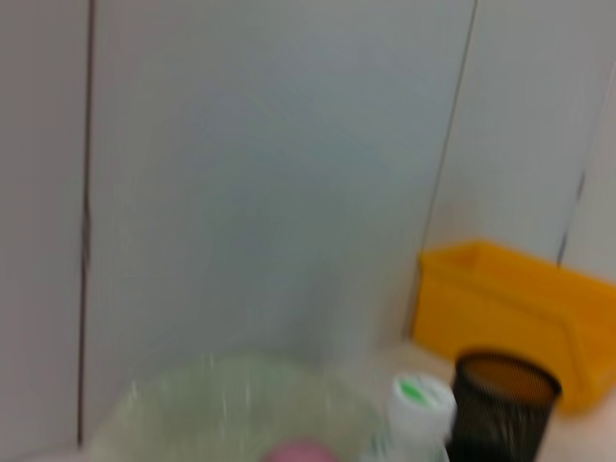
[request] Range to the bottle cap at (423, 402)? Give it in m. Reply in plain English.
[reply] Its depth is about 0.287 m.
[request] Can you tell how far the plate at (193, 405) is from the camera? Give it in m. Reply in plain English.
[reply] It's 0.490 m away.
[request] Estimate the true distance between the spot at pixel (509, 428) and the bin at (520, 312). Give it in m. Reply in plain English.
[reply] approx 0.186 m
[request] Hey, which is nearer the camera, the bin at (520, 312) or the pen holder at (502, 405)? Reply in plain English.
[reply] The pen holder.
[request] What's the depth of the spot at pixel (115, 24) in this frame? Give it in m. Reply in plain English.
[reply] Maybe 0.371 m.
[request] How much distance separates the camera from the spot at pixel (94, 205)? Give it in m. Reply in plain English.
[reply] I'd say 0.402 m.
